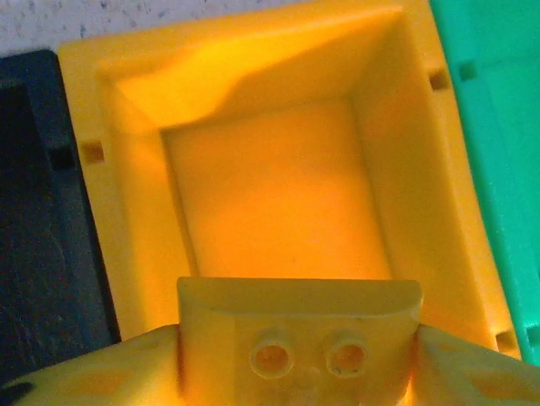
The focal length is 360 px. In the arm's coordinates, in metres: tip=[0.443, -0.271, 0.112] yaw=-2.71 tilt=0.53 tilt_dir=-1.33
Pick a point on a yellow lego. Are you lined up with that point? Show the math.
Yellow lego: pixel (300, 356)
Spot straight below the gripper: (296, 348)
Error right in the image ≈ -0.001 m
Error up in the image ≈ 0.004 m
Image right, in the arm's axes = (cos(yaw), sin(yaw)) = (cos(-2.71), sin(-2.71)) = (-0.908, -0.418)
Image up, in the arm's axes = (-sin(yaw), cos(yaw)) = (0.418, -0.908)
Move = error right × image right + error up × image up = -0.001 × (-0.908, -0.418) + 0.004 × (0.418, -0.908) = (0.003, -0.003) m
Goal = tip + move = (0.443, -0.271) + (0.003, -0.003) = (0.446, -0.274) m
Length of the move = √(0.003² + (-0.003)²) = 0.004 m
Lined up (within 0.02 m)? 0.004 < 0.02, so yes
